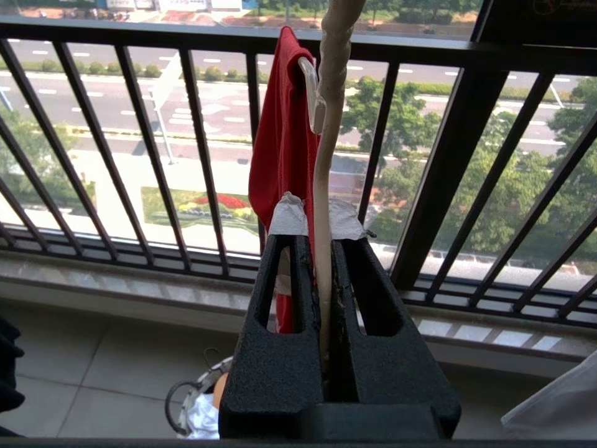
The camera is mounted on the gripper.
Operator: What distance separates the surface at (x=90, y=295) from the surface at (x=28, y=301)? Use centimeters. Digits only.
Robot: 34.8
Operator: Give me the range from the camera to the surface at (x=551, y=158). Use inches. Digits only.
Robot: 33.8
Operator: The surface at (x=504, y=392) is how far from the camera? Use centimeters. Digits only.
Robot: 131.2
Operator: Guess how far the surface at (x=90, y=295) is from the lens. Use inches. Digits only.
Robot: 53.2
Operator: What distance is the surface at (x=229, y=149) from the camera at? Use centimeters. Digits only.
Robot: 96.2
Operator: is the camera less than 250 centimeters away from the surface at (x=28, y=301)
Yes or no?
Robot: Yes.
